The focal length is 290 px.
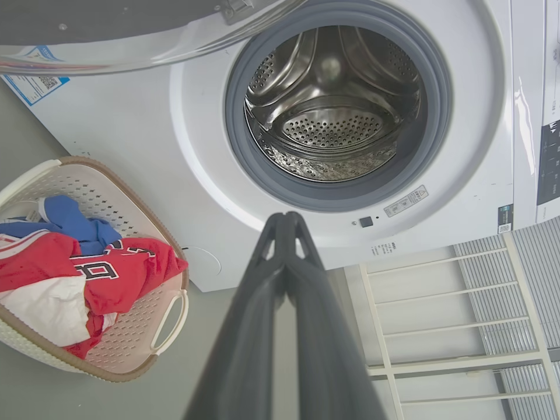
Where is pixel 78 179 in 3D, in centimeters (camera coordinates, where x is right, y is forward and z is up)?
(-31.5, 45.7, 4.7)

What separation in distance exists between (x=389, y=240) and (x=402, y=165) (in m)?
0.156

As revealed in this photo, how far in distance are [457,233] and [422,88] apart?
284 mm

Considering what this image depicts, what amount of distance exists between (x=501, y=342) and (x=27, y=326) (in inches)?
99.29

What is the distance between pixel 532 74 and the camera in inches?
13.46

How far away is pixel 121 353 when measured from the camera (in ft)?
1.511

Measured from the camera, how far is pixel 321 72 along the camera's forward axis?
29.45 inches

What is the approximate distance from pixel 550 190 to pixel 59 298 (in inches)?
29.99

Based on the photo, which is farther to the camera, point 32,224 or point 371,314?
point 371,314

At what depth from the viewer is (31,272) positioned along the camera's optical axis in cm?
36.6

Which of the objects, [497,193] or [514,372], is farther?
[514,372]

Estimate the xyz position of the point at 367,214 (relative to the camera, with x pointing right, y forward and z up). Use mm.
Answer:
(168, 545, -10)

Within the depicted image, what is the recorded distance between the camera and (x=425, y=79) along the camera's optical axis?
0.378 meters

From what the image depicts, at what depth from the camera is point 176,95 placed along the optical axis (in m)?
0.442

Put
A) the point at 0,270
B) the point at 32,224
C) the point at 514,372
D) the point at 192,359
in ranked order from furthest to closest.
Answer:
1. the point at 514,372
2. the point at 192,359
3. the point at 32,224
4. the point at 0,270

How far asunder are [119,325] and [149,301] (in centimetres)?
5.8

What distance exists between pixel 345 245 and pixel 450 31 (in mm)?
395

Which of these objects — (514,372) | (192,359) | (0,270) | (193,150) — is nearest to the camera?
(0,270)

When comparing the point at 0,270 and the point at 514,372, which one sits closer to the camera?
the point at 0,270

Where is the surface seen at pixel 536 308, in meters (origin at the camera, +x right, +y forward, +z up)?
(1.728, 1.782, -0.672)

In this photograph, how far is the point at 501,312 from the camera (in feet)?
6.125

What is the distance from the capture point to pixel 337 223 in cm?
56.8

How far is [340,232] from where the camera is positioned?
57.8 centimetres
